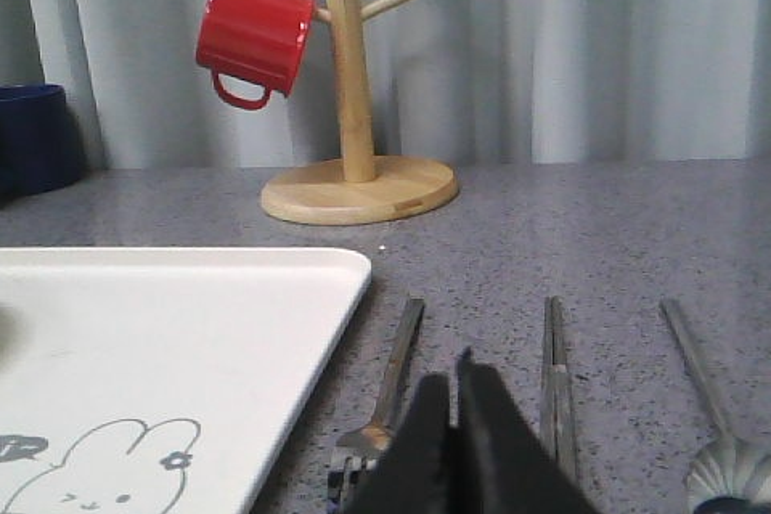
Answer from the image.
jaws-to-red mug translation	Left: 13.0 cm, up: 0.3 cm, forward: 42.8 cm.
the spoon distance along gripper axis	10.4 cm.
gripper approach offset of the fork located at (358, 448)	12.2 cm.
offset from gripper axis to the spoon	Right: 9.1 cm, down: 10.2 cm.
lateral correction for the tray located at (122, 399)	Left.
Hand cam up/down from the gripper axis for the fork located at (358, 448)	Down.
